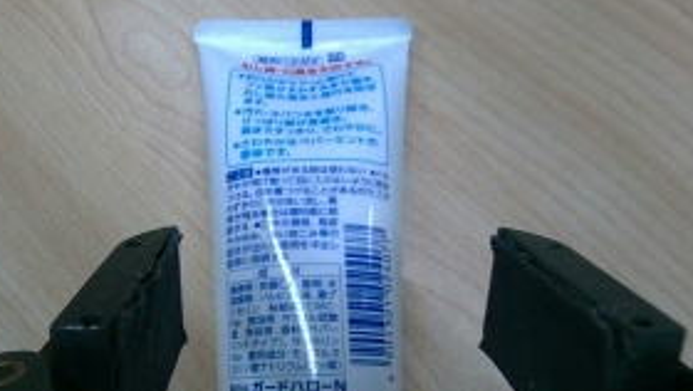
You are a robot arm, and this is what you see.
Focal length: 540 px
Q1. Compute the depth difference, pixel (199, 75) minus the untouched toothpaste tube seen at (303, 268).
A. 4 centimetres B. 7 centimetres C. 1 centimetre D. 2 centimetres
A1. A.

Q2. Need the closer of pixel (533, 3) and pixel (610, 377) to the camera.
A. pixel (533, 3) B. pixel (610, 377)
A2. B.

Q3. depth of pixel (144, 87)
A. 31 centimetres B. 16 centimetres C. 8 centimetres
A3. B.

